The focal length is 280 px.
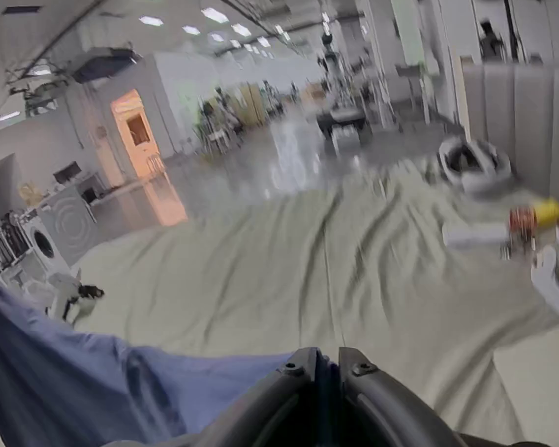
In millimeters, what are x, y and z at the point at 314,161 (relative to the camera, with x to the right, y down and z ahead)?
(406, -751, 3315)

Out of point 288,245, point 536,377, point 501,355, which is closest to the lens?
point 536,377

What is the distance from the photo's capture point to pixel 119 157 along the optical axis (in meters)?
7.019

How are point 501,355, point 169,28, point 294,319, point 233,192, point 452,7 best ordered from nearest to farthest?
point 501,355 < point 294,319 < point 452,7 < point 233,192 < point 169,28

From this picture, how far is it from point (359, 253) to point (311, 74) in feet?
22.620

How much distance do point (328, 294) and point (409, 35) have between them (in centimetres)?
412.6

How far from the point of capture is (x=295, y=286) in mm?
572

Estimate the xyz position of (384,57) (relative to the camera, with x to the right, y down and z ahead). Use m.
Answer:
(1.922, -3.315, 4.645)

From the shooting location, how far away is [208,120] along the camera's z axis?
6330 mm

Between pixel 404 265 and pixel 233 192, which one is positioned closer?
pixel 404 265

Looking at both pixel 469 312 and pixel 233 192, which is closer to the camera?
pixel 469 312

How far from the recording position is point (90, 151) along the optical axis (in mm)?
6362

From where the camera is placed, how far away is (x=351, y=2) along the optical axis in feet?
17.569

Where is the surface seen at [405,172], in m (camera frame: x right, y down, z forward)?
(0.435, -0.184, 0.899)

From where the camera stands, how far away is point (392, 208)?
712 millimetres

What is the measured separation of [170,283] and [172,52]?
7.590 meters

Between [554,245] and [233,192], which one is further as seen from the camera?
[233,192]

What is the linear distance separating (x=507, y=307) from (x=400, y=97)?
544.5 cm

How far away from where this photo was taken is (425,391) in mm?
286

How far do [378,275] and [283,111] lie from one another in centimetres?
684.7

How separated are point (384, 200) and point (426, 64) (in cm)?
325.5

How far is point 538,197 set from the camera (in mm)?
507

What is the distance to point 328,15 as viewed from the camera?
18.656 ft
